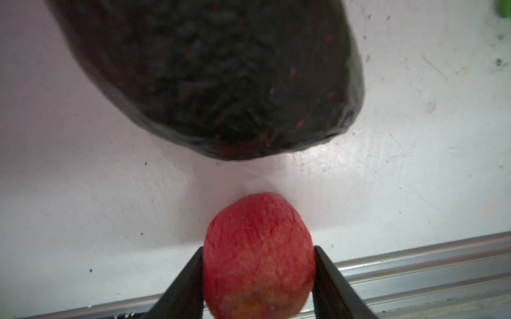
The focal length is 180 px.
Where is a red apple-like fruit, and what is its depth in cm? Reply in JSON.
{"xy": [259, 261], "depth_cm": 7.4}
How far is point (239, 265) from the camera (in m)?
0.074
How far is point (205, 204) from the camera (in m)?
0.108
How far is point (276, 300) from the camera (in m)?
0.073
